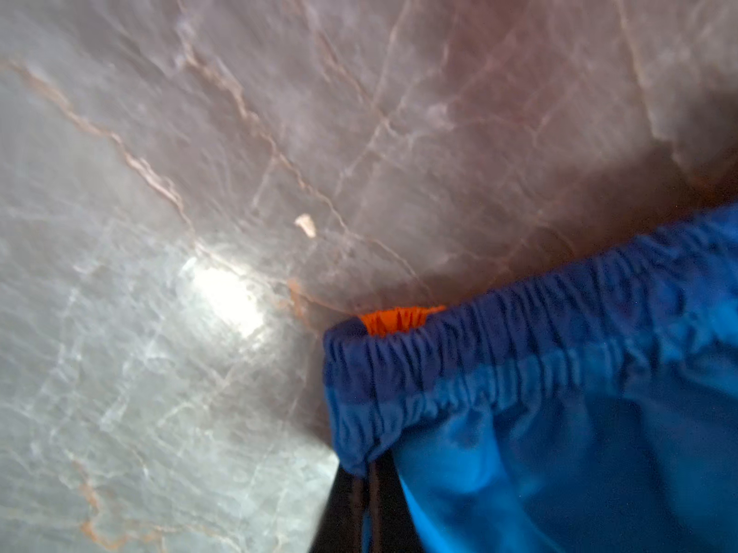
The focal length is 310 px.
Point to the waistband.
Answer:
(549, 345)

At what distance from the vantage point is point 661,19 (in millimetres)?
71

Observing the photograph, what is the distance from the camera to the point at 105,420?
0.090 m

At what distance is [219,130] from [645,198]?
0.356 ft

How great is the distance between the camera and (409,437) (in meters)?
0.089

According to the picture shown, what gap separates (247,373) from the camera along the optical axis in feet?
0.291

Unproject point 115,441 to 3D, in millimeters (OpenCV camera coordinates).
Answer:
(-76, 46, 92)

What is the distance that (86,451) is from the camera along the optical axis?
3.65 inches

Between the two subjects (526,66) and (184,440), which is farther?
(184,440)

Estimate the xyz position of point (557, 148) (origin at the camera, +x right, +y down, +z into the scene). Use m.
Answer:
(0.047, -0.030, 0.077)

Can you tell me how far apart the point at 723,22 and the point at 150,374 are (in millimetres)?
165

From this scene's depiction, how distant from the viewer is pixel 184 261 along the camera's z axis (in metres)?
0.080

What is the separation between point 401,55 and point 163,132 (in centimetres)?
5.7

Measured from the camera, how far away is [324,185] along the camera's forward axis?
7.7 cm

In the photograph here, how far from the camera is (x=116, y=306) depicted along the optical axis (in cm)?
8.2

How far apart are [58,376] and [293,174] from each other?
0.280ft
